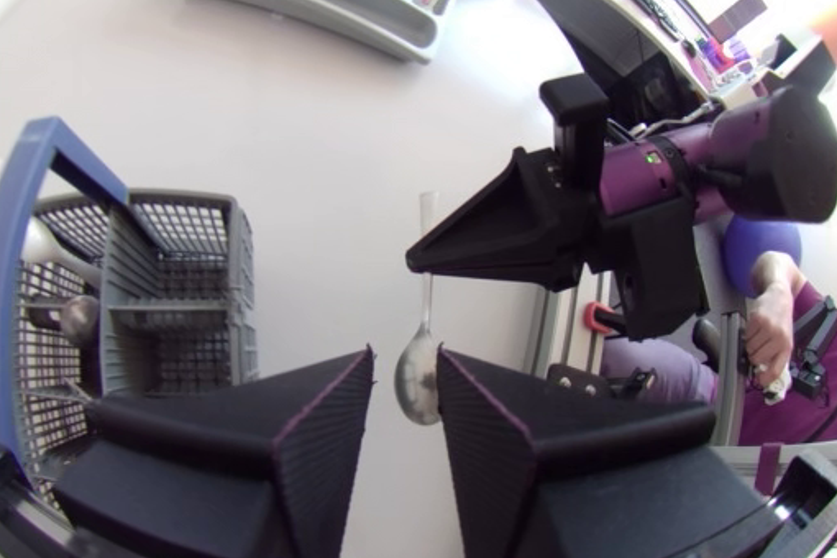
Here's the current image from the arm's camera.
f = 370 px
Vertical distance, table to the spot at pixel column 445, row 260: 14 centimeters
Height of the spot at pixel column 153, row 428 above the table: 26 centimeters
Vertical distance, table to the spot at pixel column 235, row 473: 26 centimeters
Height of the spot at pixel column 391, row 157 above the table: 0 centimeters
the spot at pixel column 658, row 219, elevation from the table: 22 centimeters
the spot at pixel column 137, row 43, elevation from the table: 0 centimeters
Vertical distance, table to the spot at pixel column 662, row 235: 22 centimeters
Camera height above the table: 31 centimeters
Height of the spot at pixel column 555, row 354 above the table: 4 centimeters
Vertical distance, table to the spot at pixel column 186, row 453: 26 centimeters
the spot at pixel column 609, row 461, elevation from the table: 28 centimeters
